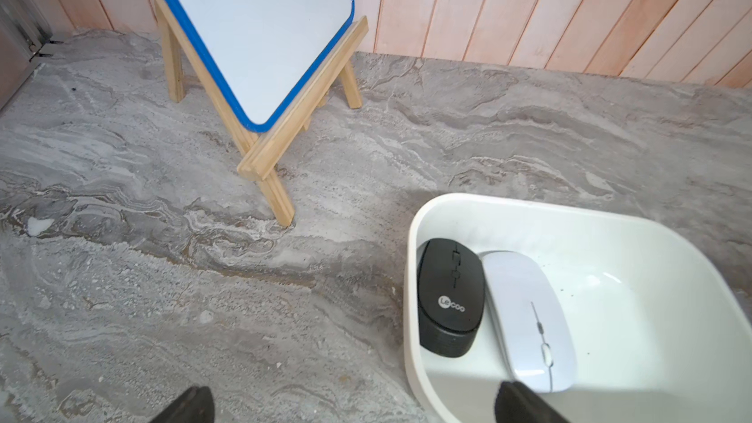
(1) Next target the wooden easel leg located at <172, 68>: what gripper-frame move gets the fingertips there?
Solution: Left 19.3 centimetres, then up 8.1 centimetres, then forward 29.2 centimetres
(2) How long is a straight line from the fingertips to the white mouse located at <528, 316>?
Solution: 20.1 centimetres
(3) The black mouse located at <450, 275> is on the left or the right of the end effector?
Solution: Right
(4) If the end effector travels 24 centimetres straight along where it's pointed, does it stop short of the black mouse located at <450, 275>? (yes/no)
Solution: No
